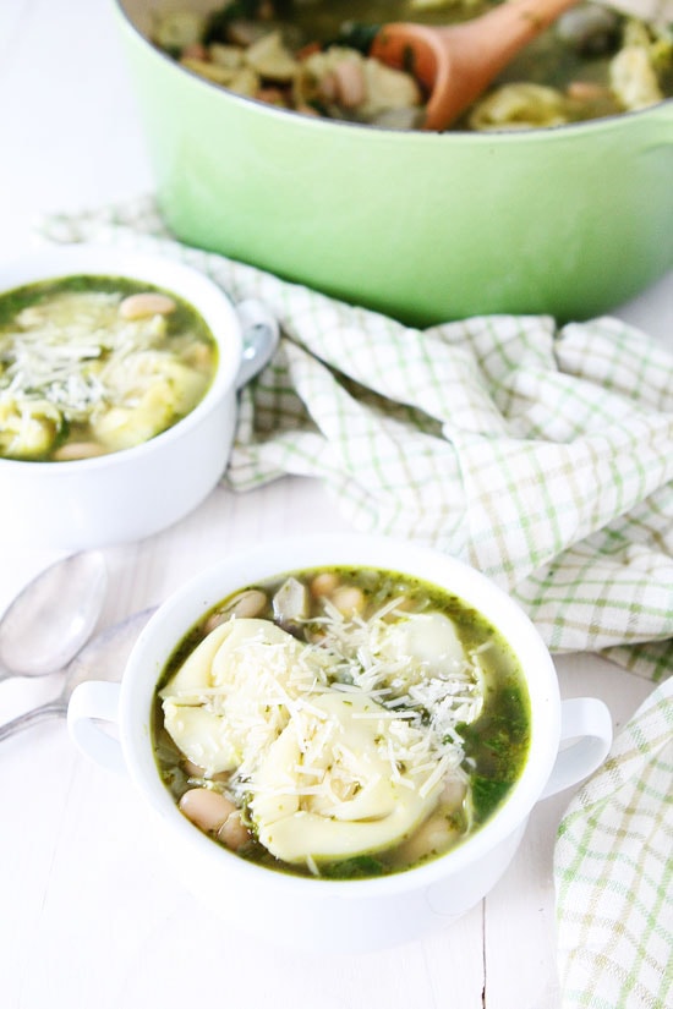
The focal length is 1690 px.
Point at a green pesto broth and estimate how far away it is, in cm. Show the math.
Pixel: (372, 623)
Endpoints: (152, 729), (526, 700)
Size in the image = sqrt((526 - 152)^2 + (729 - 700)^2) = 375 px
Real size ≈ 10.4 cm
Depth = focal length * real size / size in the image = 1690 * 10.4 / 375 = 46.9 cm
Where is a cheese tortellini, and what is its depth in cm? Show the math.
Pixel: (337, 784)
Endpoints: (258, 833), (420, 733)
Size in the image = sqrt((420 - 258)^2 + (833 - 733)^2) = 190 px
Real size ≈ 5.0 cm
Depth = focal length * real size / size in the image = 1690 * 5.0 / 190 = 44.5 cm
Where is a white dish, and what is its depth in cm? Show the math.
Pixel: (340, 898)
Endpoints: (72, 736), (583, 777)
Size in the image = sqrt((583 - 72)^2 + (777 - 736)^2) = 513 px
Real size ≈ 13.4 cm
Depth = focal length * real size / size in the image = 1690 * 13.4 / 513 = 44.1 cm
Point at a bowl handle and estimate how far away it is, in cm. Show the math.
Pixel: (581, 742)
Endpoints: (547, 798), (597, 698)
Size in the image = sqrt((597 - 547)^2 + (798 - 698)^2) = 112 px
Real size ≈ 3.0 cm
Depth = focal length * real size / size in the image = 1690 * 3.0 / 112 = 45.3 cm
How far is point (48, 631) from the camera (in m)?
0.528
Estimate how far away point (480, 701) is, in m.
0.466
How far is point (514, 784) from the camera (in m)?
0.447
